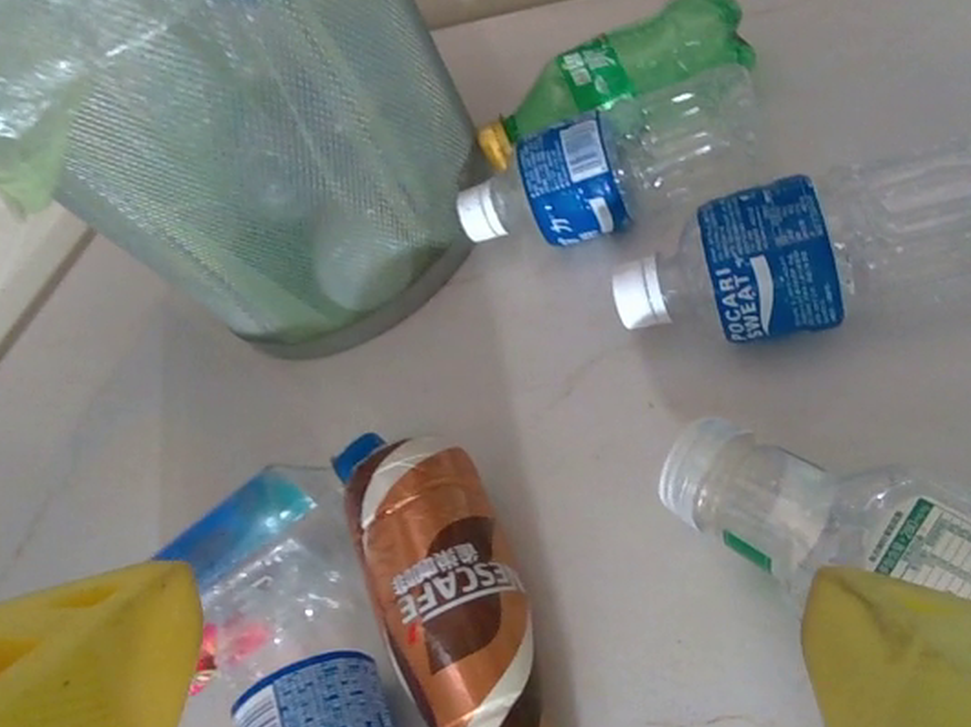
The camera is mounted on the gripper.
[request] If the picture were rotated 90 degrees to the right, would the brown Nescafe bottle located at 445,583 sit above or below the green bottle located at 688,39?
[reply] Above.
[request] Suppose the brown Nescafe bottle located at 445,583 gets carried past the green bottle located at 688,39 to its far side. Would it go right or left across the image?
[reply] Right.
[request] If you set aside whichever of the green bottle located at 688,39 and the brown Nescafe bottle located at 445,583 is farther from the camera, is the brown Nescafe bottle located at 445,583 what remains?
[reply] Yes.
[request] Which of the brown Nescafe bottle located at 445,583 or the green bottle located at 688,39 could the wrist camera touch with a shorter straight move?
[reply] The brown Nescafe bottle.
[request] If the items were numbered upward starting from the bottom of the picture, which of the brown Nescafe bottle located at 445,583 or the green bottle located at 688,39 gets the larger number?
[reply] The green bottle.
